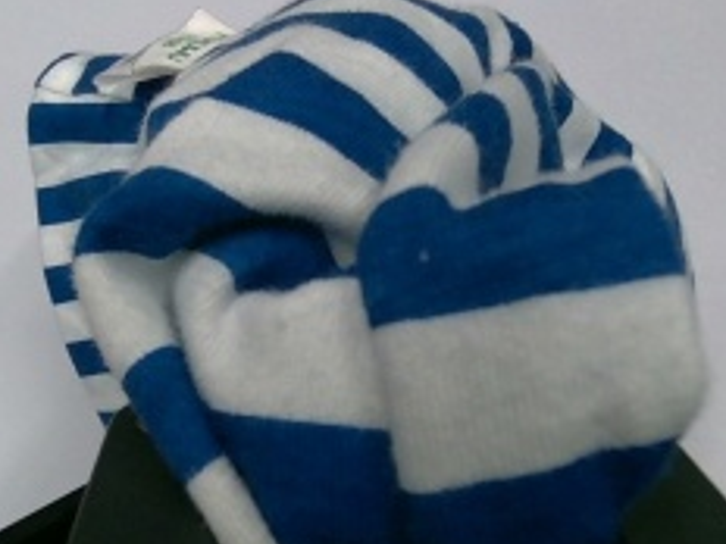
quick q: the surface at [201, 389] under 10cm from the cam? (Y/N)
Y
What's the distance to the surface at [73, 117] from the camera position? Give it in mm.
roughly 114mm
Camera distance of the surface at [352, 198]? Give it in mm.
roughly 67mm
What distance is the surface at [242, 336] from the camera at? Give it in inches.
roughly 2.5in
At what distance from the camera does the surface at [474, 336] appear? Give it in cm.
roughly 5.5cm
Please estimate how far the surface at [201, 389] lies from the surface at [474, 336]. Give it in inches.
roughly 1.1in
